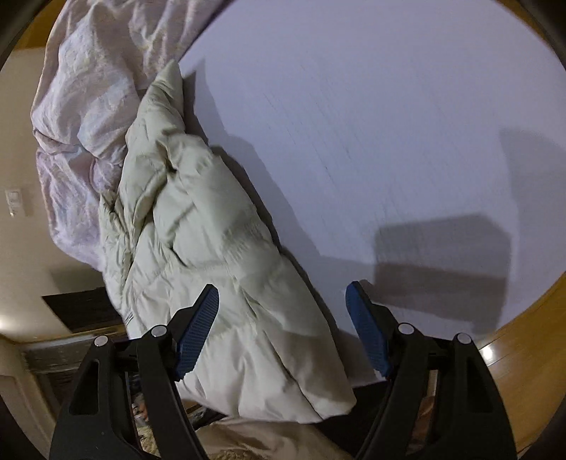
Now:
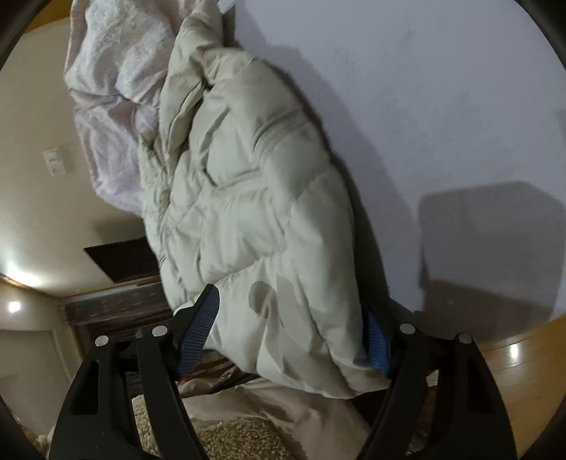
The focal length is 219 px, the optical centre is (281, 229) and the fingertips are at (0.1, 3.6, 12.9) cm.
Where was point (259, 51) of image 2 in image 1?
[216, 137]
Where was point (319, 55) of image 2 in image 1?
[271, 156]
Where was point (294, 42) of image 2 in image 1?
[249, 137]
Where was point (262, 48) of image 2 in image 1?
[219, 135]
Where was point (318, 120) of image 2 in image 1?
[268, 219]
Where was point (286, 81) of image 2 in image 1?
[241, 182]
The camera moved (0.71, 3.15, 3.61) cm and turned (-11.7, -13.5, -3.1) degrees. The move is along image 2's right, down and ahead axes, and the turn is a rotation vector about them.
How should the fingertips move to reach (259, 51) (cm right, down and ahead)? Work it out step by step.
Same point in image 1: (216, 137)
Lens distortion: too large to triangulate
Depth by eye ≈ 16.4 cm
Right of the camera ≈ -2.3 cm
Down from the camera ≈ -17.9 cm
Offset = (right, down, depth) − fingertips = (-2.3, -17.9, 16.4) − (0.1, 3.6, 12.9) = (-2.4, -21.5, 3.5) cm
Between the fingers? no
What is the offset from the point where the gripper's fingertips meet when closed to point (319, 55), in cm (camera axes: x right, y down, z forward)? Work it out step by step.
Same point in image 1: (271, 156)
Lens distortion: too large to triangulate
Depth by eye ≈ 11.9 cm
Right of the camera ≈ 2.7 cm
Down from the camera ≈ -12.6 cm
Offset = (right, down, depth) − fingertips = (2.7, -12.6, 11.9) − (0.1, 3.6, 12.9) = (2.6, -16.2, -1.0) cm
Between the fingers? no
